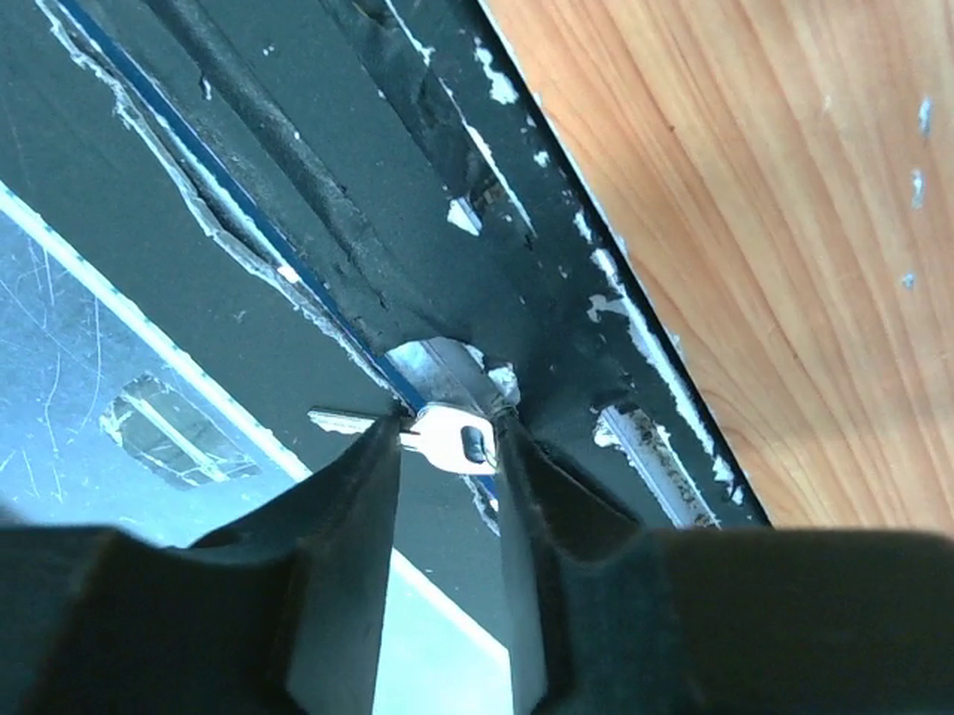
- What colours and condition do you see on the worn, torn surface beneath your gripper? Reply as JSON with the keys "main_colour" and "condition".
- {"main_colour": "black", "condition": "torn and peeling"}
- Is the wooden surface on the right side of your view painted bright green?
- No, the wooden surface is a light orange-brown with visible grain.
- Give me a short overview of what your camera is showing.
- A silver key is at the tips of two dark gripper fingers, above a worn black surface with tears and peeling edges. Light wood with a visible grain fills the upper right, and a scratched, pale bluish surface is on the left.
